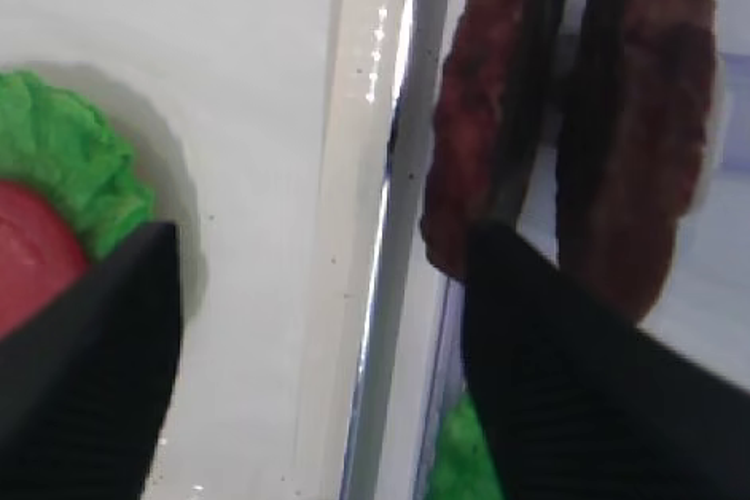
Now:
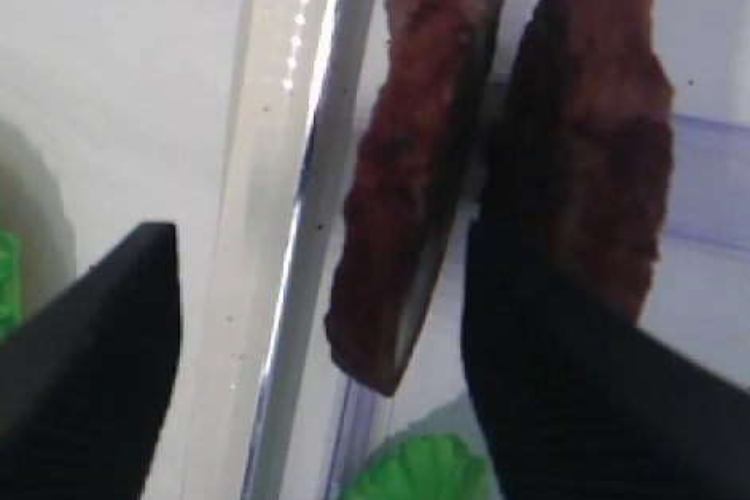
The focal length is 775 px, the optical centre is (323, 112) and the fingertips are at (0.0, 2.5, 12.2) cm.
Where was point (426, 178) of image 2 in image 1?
[502, 86]
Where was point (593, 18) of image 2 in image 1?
out of view
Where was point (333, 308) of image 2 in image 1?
[427, 207]
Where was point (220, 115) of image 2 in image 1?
[318, 79]
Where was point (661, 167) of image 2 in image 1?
[705, 66]
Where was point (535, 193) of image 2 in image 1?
[599, 108]
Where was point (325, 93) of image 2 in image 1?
[411, 56]
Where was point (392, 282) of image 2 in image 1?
[476, 176]
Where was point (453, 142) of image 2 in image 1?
[525, 59]
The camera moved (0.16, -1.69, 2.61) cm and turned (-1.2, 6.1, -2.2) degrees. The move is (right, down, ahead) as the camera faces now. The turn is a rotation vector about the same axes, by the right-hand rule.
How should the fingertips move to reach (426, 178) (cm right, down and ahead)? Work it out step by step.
In image 1: (502, 86)
Lens distortion: small
Corrected for the turn = (502, 86) rotated by (1.2, -6.1, 2.2) degrees = (418, 76)
Parallax in y = 76 - 178 = -102 px
Pixels from centre = 76 - 112 = -36 px
Depth = (focal length * move down - pixels from centre * move ahead) / parallax = (775 * (-1.69) - (-36) * 2.61) / (-102) = (-1309.75 - (-93.96)) / (-102) = -1215.79 / (-102) = 11.9 cm
Right of the camera = (x - centre x) * depth / focal length = (426 - 323) * 11.9 / 775 = 1.6 cm
Down from the camera = (y - centre y) * depth / focal length = (178 - 112) * 11.9 / 775 = 1.0 cm
From the fingertips = (right, down, depth) - fingertips = (1.6, 1.0, 11.9) - (0.0, 2.5, 12.2) = (1.6, -1.5, -0.3) cm
Between the fingers? maybe
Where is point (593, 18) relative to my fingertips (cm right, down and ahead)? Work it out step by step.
In image 1: out of view, so can't triangulate
Depth ~ 13.1 cm
Right of the camera = (x - centre x) * depth / focal length = (593 - 323) * 13.1 / 775 = 4.6 cm
Down from the camera = (y - centre y) * depth / focal length = (18 - 112) * 13.1 / 775 = -1.6 cm
From the fingertips = (right, down, depth) - fingertips = (4.6, -1.6, 13.1) - (0.0, 2.5, 12.2) = (4.6, -4.1, 0.9) cm
Between the fingers? no
